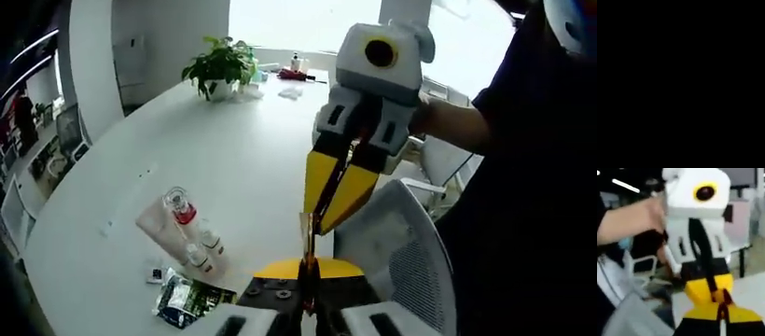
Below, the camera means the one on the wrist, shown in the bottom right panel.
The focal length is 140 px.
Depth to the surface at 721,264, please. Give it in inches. 6.2 in
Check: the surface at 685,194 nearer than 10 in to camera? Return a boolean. True
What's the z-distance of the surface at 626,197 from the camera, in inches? 182.3 in
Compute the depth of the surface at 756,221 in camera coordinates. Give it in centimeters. 355.0 cm
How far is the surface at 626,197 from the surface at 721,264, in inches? 206.3 in
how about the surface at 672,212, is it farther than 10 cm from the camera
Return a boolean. True
